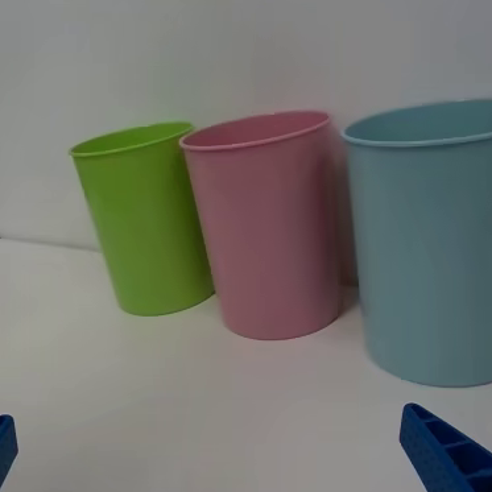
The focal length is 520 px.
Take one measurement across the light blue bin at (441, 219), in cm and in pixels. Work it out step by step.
True size ≈ 26.5 cm
Opposite edges: (435, 104), (435, 384)
Size in the image = 384 - 104 = 280 px
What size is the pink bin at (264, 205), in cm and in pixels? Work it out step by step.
True size ≈ 26.5 cm
Opposite edges: (252, 118), (299, 336)
Size in the image = sqrt((299 - 252)^2 + (336 - 118)^2) = 223 px
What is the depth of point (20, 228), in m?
1.065
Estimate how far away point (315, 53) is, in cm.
56.4
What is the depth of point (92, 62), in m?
0.751
